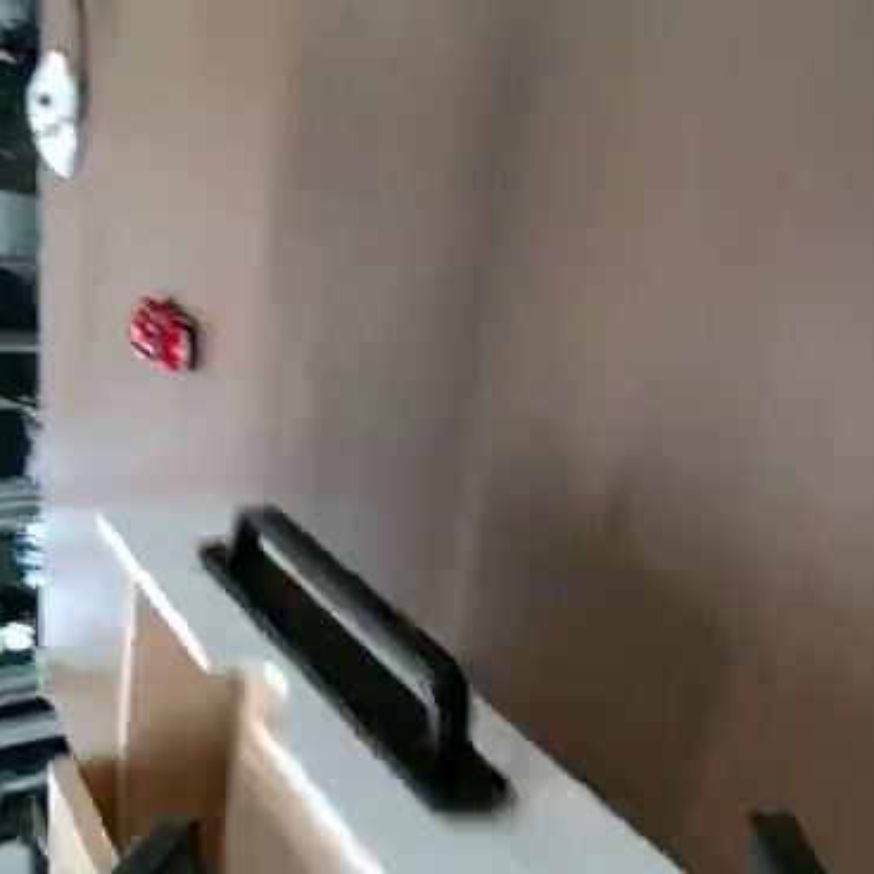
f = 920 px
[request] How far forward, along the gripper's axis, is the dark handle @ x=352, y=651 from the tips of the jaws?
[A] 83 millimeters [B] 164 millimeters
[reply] [B]
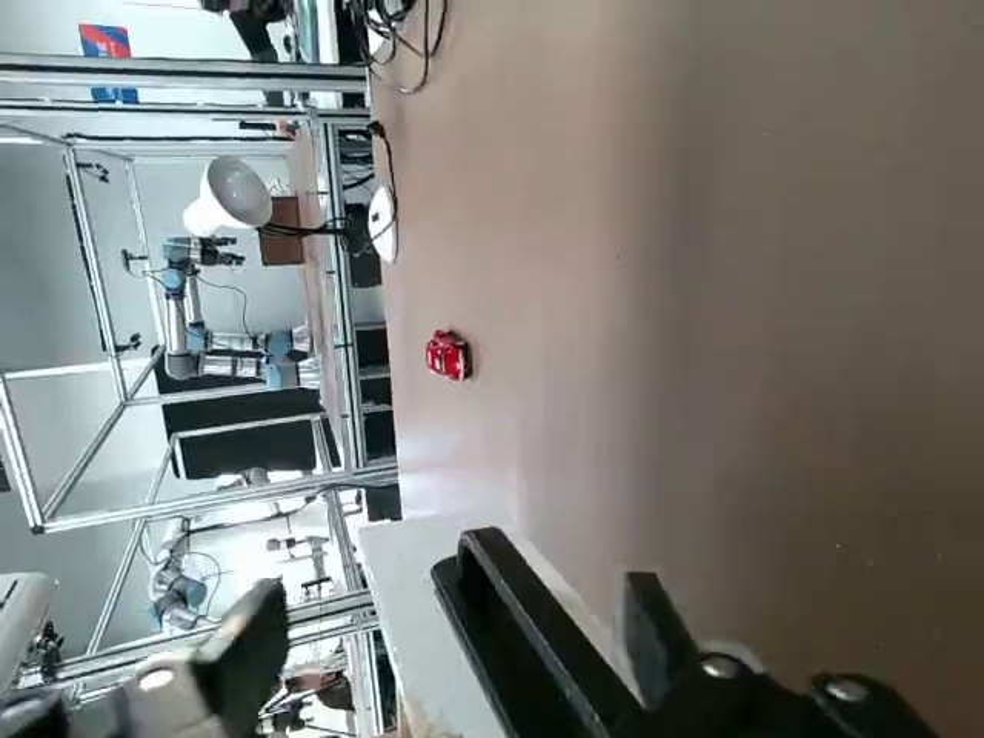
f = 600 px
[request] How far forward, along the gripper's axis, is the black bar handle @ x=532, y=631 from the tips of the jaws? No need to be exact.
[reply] 19 millimeters
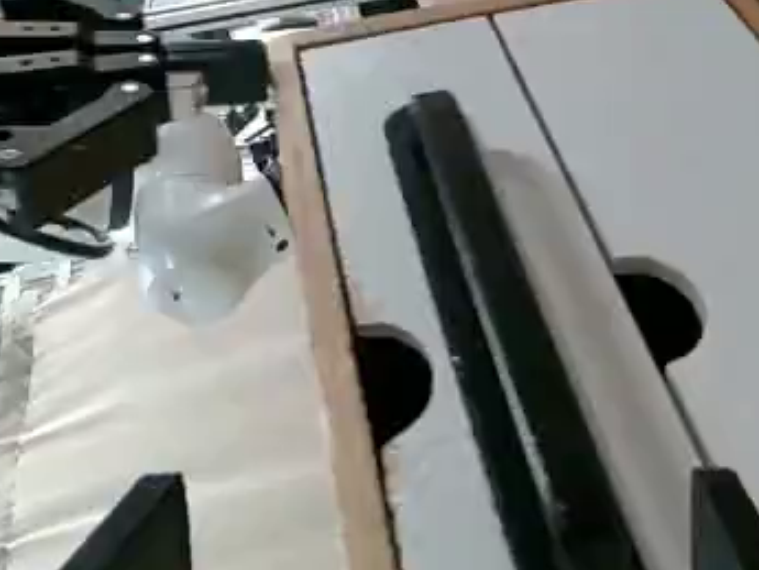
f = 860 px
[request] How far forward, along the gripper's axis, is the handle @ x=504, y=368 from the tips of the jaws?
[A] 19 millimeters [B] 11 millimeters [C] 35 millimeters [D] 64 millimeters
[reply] [D]
